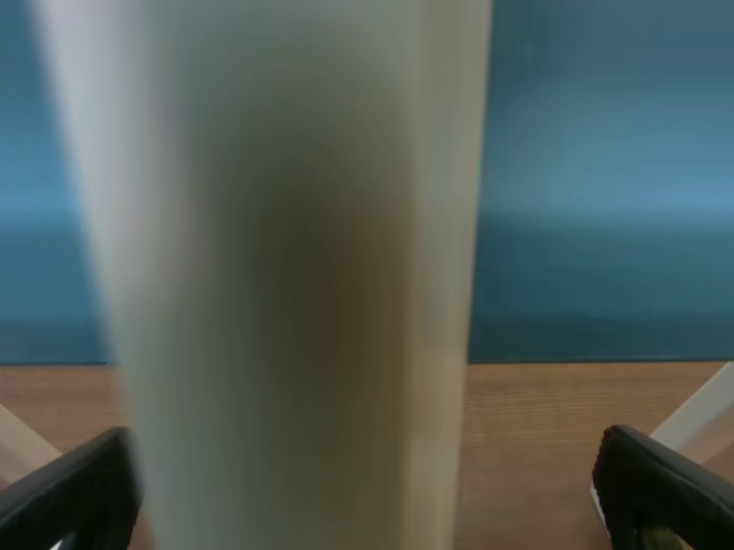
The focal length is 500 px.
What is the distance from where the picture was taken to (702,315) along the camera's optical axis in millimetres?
69

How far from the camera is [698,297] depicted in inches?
2.70

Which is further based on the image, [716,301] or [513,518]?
[513,518]

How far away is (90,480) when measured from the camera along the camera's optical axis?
8.4cm

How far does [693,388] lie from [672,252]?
1.129 ft

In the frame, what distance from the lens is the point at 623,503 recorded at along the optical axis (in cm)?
8.5

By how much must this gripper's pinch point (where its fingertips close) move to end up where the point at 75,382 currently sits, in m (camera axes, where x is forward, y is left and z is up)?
(0.247, 0.203, -0.044)

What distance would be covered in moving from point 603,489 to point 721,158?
2.47 inches

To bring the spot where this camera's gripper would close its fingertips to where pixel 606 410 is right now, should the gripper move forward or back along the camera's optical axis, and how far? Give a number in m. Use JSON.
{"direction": "forward", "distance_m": 0.229}

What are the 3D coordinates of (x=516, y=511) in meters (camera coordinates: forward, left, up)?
(0.271, -0.082, -0.129)

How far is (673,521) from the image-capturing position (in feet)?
0.228

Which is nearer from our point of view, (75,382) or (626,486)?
(626,486)

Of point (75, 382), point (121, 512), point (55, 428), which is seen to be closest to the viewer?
point (121, 512)

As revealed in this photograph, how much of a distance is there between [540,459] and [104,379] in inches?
11.52

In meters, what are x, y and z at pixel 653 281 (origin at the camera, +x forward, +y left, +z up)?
(0.068, -0.039, -0.001)

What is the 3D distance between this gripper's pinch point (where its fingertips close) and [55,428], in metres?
0.298

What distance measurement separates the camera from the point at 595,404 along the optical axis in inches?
13.11

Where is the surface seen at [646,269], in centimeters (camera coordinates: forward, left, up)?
(6.8, -3.8, 0.1)

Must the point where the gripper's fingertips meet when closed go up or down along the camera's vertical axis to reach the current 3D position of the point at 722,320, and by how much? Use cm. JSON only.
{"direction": "up", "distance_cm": 2.5}

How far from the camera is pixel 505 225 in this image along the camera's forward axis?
0.221 feet

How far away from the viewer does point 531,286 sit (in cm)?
6.9

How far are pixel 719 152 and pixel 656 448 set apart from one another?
4.7 cm

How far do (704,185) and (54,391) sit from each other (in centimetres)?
38.6

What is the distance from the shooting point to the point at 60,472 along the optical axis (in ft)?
0.258

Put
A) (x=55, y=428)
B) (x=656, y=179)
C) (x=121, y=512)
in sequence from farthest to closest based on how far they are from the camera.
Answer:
1. (x=55, y=428)
2. (x=121, y=512)
3. (x=656, y=179)

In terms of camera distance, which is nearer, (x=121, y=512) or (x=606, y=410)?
(x=121, y=512)

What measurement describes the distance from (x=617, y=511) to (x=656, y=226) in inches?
2.08
